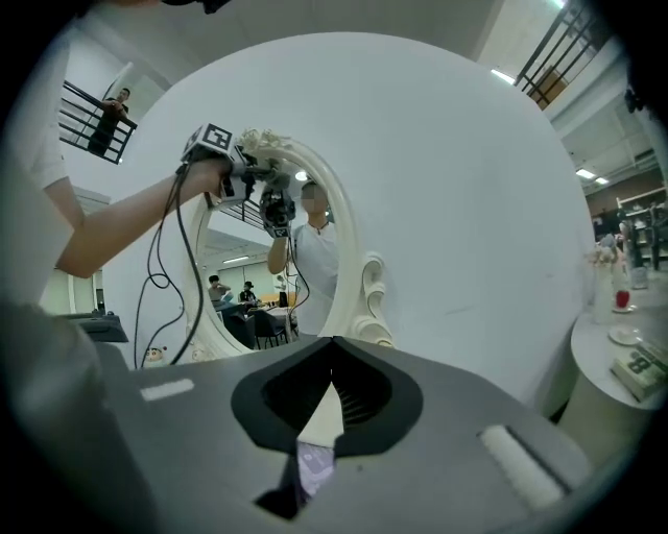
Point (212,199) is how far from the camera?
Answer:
Approx. 24.9 cm.
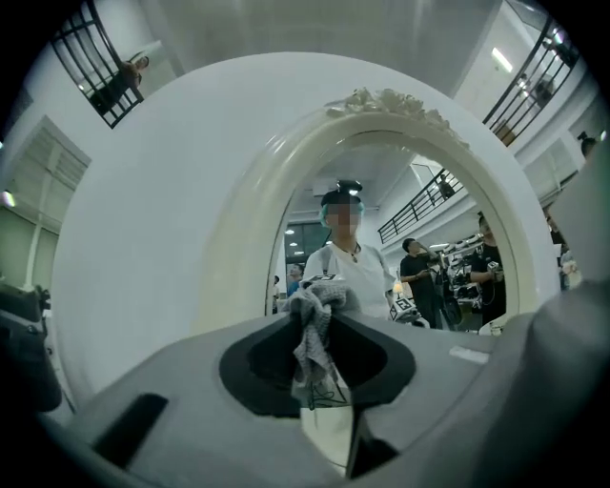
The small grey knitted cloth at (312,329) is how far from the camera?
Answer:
Approx. 9.8 cm.
